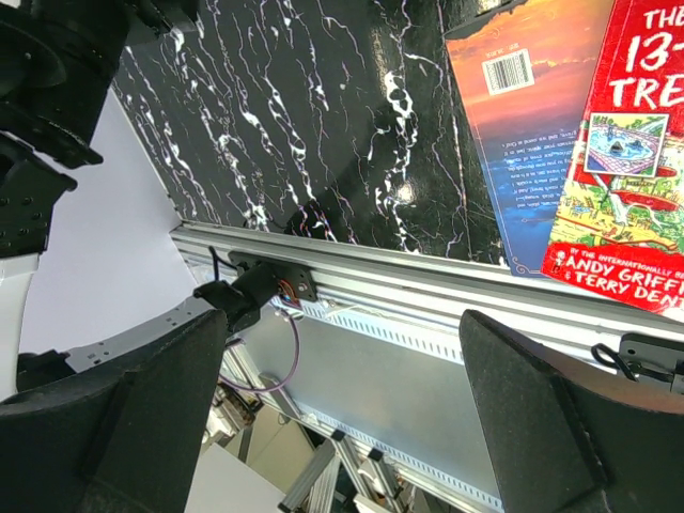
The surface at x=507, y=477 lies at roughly 11 cm from the camera.
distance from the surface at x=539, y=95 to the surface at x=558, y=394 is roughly 25 cm
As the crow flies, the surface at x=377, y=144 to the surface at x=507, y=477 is 37 cm.
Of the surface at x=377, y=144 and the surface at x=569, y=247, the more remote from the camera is the surface at x=377, y=144.
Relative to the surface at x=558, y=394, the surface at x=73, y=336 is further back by 70 cm.
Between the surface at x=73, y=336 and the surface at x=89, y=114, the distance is 65 cm.
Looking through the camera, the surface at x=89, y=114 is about 28 cm away.
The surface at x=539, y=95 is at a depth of 27 cm.
